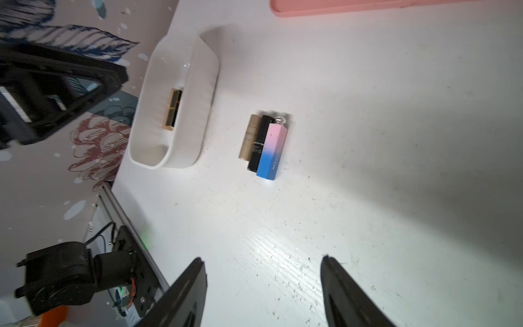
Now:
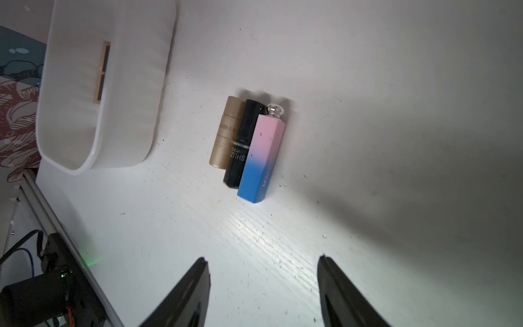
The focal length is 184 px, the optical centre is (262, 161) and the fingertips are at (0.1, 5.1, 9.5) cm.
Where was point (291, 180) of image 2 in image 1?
[291, 164]
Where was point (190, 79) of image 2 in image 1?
[227, 107]
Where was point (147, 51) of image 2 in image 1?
[199, 90]
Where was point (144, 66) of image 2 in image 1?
[198, 99]
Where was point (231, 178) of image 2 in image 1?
[252, 165]
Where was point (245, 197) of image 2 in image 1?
[261, 176]
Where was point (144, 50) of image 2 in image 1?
[198, 89]
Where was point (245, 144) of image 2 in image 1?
[261, 142]
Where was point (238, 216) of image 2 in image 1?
[257, 193]
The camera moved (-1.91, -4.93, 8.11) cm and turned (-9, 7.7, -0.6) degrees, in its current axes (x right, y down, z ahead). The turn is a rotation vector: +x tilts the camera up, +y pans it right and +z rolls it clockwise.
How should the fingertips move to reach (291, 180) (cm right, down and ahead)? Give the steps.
Same point in image 1: (291, 164)
Lens distortion: small
Corrected for the turn = (291, 164) rotated by (9, -7.7, 0.6) degrees = (266, 135)
Disparity in y = 135 - 180 = -45 px
Pixels from centre = 135 - 161 = -26 px
Depth = (focal length * move down - pixels from centre * move ahead) / disparity = (184 * (-4.93) - (-26) * 8.11) / (-45) = (-907.12 - (-210.86)) / (-45) = -696.26 / (-45) = 15.5 cm
Right of the camera = (x - centre x) * depth / focal length = (291 - 262) * 15.5 / 184 = 2.4 cm
Down from the camera = (y - centre y) * depth / focal length = (180 - 161) * 15.5 / 184 = 1.6 cm
Offset = (right, down, depth) - fingertips = (2.4, 1.6, 15.5) - (0.1, 5.1, 9.5) = (2.3, -3.5, 6.0) cm
Is that point where the fingertips would close? no
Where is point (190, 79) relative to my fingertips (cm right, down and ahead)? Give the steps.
Same point in image 1: (227, 107)
Lens distortion: small
Corrected for the turn = (227, 107) rotated by (9, -7.7, 0.6) degrees = (198, 70)
Disparity in y = 70 - 79 = -9 px, too small to triangulate
Depth: about 21.9 cm
Right of the camera: about -8.6 cm
Down from the camera: about -9.2 cm
Offset = (right, down, depth) - fingertips = (-8.6, -9.2, 21.9) - (0.1, 5.1, 9.5) = (-8.7, -14.3, 12.4) cm
Is that point where the fingertips would close? no
